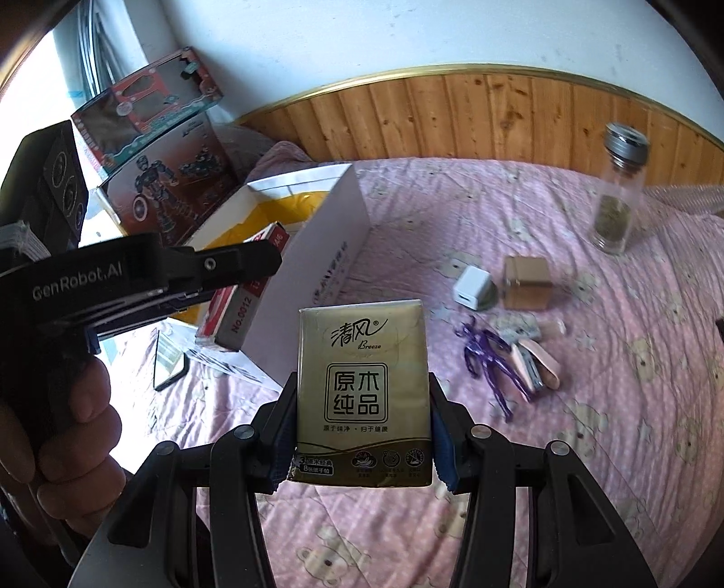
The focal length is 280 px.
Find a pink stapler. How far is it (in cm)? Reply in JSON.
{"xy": [536, 364], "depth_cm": 22.3}
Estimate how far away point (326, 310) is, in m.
0.114
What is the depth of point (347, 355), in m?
0.104
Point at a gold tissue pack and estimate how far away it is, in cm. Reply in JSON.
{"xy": [362, 389], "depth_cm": 9.7}
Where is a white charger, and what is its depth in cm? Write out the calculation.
Location: (471, 287)
Endpoints: (457, 279), (486, 294)
Size in pixels = √((486 - 457)² + (294 - 279)²) = 33 px
Actual size ≈ 3.6 cm
Distance from the camera = focal length · actual size / size in pixels = 280 · 3.6 / 33 = 30.5 cm
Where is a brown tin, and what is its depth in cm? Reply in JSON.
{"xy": [527, 283], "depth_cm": 25.2}
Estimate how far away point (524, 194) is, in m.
0.413
